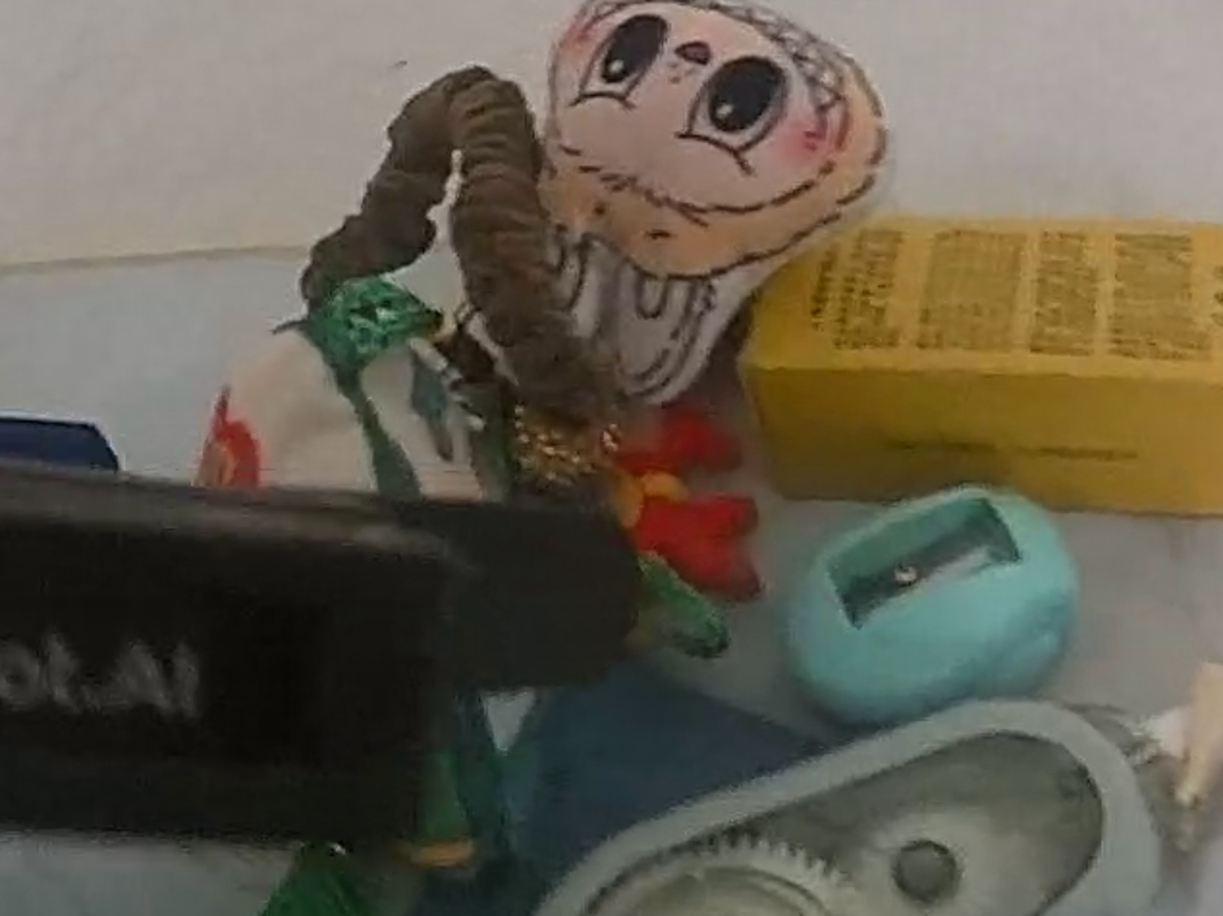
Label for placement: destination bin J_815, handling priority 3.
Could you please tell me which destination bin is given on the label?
The destination bin is J_815.
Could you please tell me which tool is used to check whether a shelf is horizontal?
A spirit level
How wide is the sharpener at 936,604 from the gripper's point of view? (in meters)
about 0.039 meters
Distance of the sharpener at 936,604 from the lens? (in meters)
about 0.180 meters
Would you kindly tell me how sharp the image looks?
Rather soft and blurry
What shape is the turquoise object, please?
Rounded, like an egg
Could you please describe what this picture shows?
A black gripper part reaches over a pale surface holding a yellow box, a turquoise pencil sharpener, a cartoon-faced cutout, a brown scrunched band, a colourful figure-like item and a grey case with gears inside.
